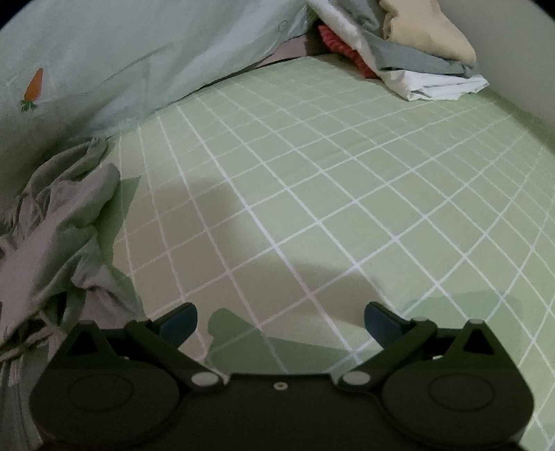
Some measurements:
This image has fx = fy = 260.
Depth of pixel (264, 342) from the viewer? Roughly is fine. approximately 0.15 m
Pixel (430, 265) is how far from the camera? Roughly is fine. approximately 0.17 m
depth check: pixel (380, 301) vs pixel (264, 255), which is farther pixel (264, 255)
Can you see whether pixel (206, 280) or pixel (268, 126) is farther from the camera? pixel (268, 126)
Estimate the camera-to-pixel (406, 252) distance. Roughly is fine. approximately 0.18 m
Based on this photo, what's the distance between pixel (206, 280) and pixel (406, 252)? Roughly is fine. approximately 0.15 m
